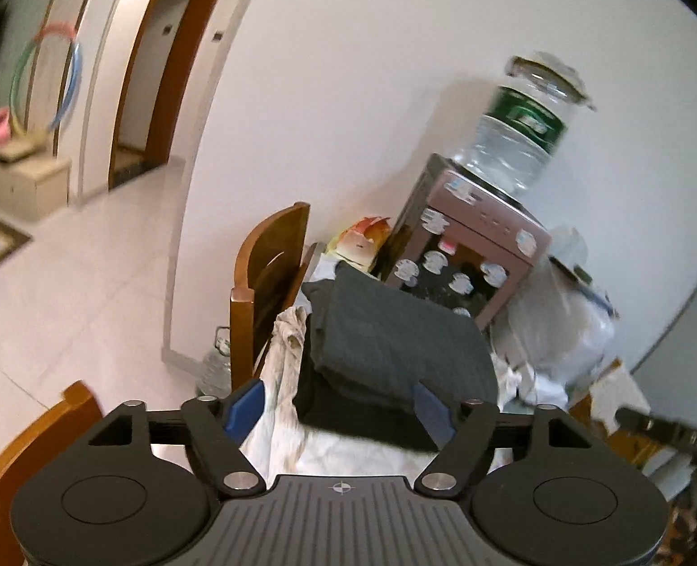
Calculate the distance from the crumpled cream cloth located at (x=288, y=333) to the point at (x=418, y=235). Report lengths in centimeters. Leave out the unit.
33.1
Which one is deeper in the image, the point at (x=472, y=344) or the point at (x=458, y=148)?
point at (x=458, y=148)
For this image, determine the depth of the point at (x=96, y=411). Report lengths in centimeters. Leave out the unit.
23.2
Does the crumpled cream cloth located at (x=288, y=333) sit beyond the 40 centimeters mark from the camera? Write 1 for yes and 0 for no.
1
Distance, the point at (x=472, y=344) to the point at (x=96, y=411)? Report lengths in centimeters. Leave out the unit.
45.1
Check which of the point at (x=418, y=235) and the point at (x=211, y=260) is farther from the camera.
point at (x=211, y=260)
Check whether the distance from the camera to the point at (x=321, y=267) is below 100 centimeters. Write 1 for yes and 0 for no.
1
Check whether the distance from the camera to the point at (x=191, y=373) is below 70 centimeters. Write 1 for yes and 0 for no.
0
